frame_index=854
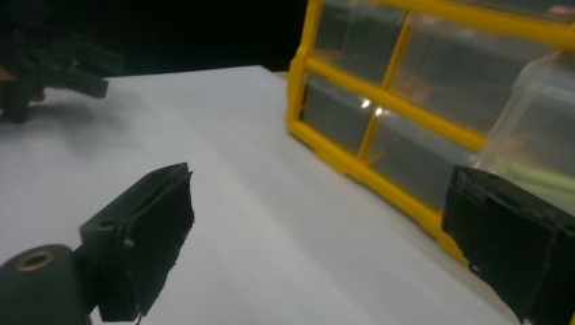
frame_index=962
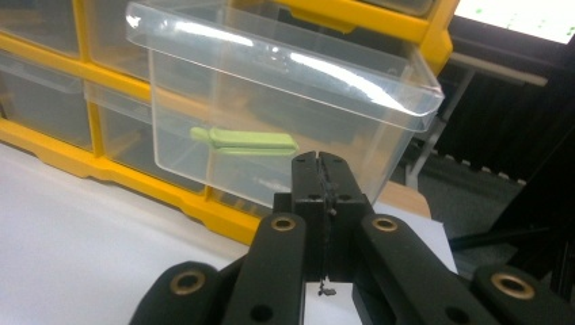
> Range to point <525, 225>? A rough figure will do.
110 centimeters.
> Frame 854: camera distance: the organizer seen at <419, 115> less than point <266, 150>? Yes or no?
Yes.
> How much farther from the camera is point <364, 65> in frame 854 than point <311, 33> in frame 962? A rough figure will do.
16 centimeters.
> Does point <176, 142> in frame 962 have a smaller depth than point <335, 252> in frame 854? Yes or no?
Yes.
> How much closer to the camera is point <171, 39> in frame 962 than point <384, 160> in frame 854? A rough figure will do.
24 centimeters.
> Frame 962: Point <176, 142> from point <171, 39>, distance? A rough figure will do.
5 centimeters.
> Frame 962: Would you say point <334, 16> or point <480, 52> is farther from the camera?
Point <480, 52>.
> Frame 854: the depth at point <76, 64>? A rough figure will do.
38 centimeters.
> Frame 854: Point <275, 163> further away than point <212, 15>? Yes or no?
No.
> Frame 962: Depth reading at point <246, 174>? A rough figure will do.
15 centimeters.
